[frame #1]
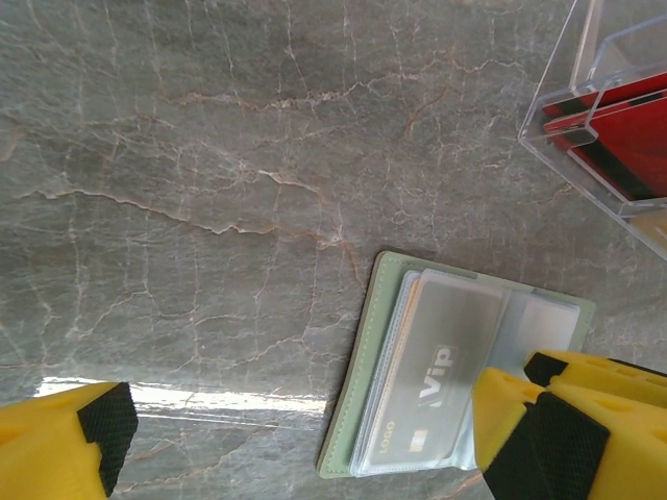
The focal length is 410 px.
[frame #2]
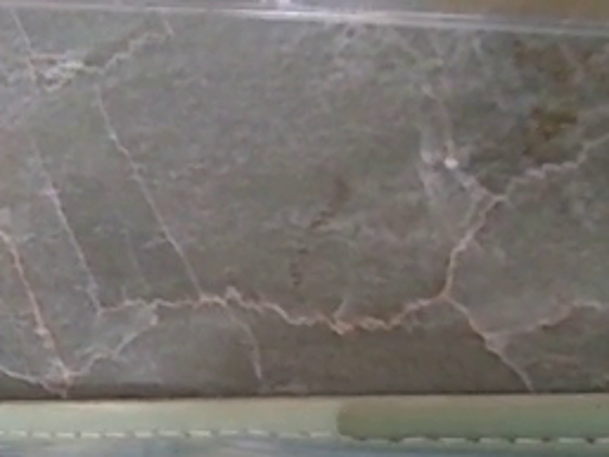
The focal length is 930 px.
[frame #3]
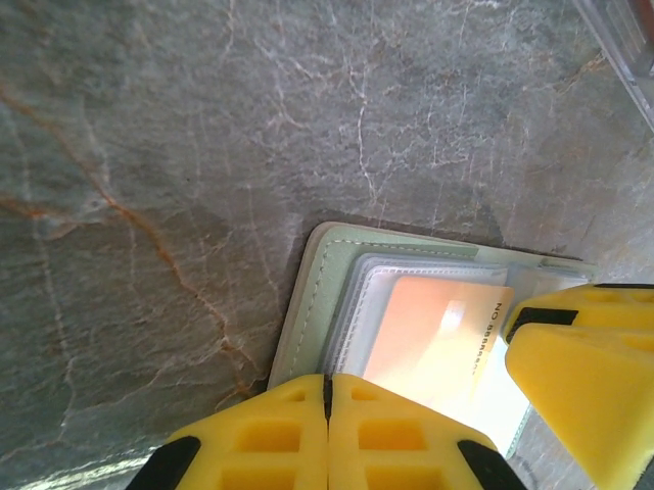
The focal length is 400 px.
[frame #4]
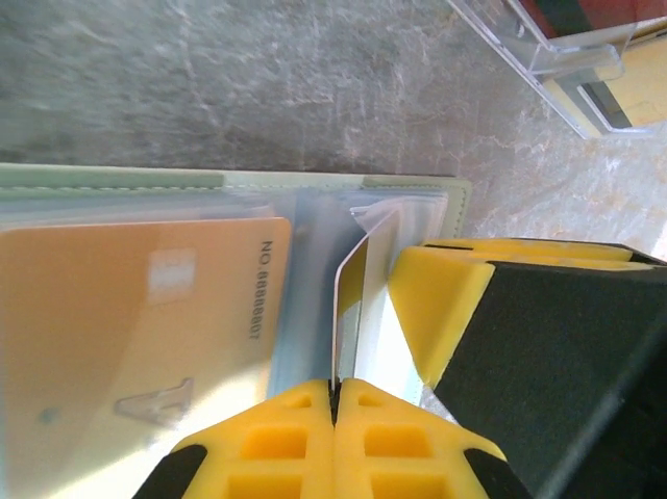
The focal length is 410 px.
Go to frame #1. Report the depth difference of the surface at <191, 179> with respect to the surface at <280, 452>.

-37 millimeters

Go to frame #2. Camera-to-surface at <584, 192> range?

76 millimeters

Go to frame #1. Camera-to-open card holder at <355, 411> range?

179 millimeters

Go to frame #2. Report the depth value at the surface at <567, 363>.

78 millimeters

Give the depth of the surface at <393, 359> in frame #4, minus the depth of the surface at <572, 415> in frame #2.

77 millimeters

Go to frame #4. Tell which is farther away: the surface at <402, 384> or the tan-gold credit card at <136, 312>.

the surface at <402, 384>

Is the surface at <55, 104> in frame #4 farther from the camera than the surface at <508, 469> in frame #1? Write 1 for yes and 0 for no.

0

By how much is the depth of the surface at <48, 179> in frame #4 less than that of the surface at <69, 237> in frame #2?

23 millimeters

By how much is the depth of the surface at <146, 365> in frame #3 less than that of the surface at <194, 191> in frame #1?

62 millimeters

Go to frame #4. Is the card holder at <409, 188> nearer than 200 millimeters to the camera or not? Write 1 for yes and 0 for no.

1

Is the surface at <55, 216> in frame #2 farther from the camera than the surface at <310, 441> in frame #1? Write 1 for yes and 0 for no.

0

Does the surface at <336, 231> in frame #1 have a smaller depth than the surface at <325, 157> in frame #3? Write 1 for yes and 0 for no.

0

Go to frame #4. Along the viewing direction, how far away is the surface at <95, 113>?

68 millimeters

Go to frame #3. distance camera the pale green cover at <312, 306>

88 millimeters

